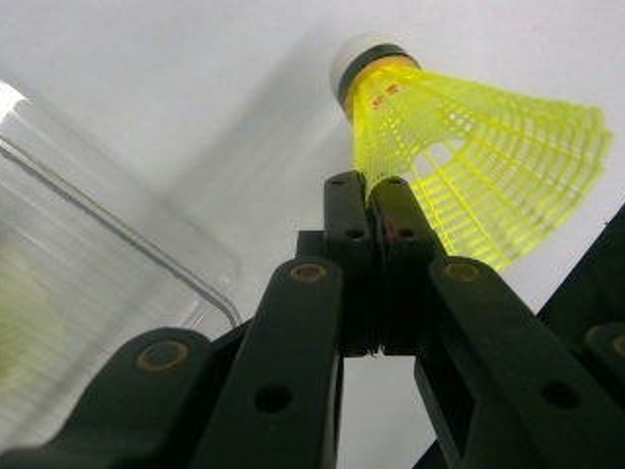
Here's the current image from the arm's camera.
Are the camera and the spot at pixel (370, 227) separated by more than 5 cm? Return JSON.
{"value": true}

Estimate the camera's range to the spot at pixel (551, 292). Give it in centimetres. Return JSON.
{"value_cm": 20.8}

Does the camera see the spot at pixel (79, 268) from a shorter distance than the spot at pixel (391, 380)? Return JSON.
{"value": true}

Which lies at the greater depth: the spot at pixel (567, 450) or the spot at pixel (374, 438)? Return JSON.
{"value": "spot at pixel (374, 438)"}

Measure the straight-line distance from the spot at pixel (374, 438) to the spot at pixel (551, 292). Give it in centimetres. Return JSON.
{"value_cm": 11.5}

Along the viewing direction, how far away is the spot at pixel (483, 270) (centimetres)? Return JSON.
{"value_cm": 7.9}

